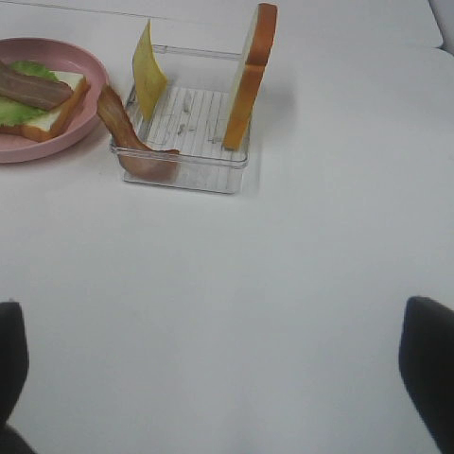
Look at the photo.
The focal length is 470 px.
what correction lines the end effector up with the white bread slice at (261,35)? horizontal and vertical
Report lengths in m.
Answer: Move 0.051m to the right and 0.066m up.
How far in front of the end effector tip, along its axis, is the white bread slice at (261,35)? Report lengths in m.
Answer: 0.345m.
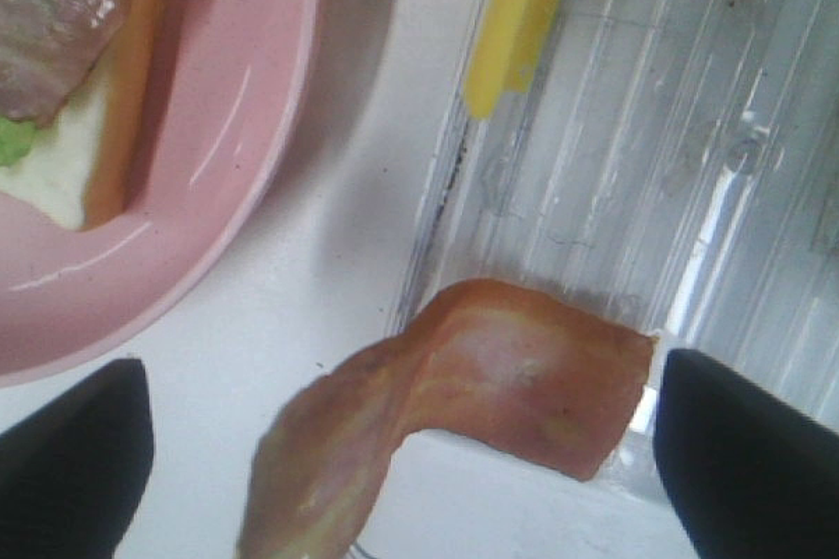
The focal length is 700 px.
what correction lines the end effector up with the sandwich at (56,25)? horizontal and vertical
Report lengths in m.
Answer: Move 0.071m to the left and 0.058m up.
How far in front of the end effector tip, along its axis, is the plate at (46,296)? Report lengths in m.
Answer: 0.065m.
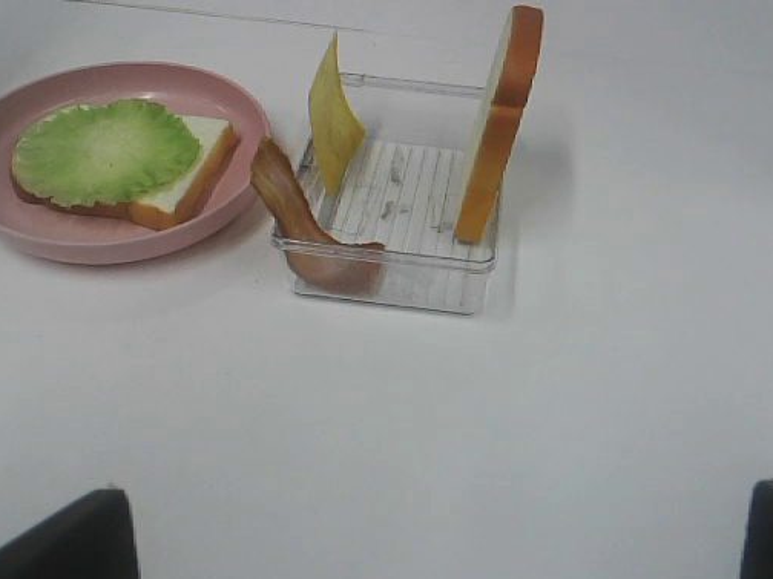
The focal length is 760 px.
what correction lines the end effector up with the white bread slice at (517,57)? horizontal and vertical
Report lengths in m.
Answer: Move 0.051m to the right and 0.066m up.
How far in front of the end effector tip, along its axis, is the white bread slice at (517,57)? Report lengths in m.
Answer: 0.345m.
